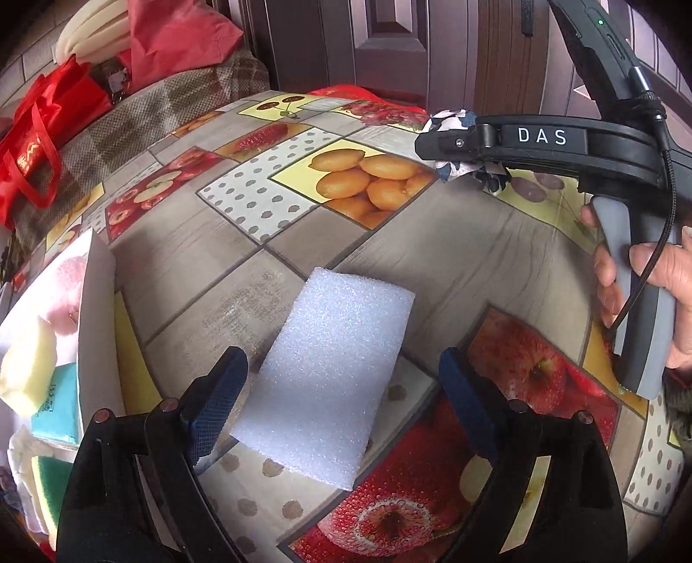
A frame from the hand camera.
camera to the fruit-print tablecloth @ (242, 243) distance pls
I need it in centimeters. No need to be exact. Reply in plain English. The camera is 17 cm from the fruit-print tablecloth @ (242, 243).
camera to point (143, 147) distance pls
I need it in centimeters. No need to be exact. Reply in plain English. The camera is 41 cm from point (143, 147).
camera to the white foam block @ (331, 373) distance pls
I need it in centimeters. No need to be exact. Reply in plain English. The camera is 10 cm from the white foam block @ (331, 373).
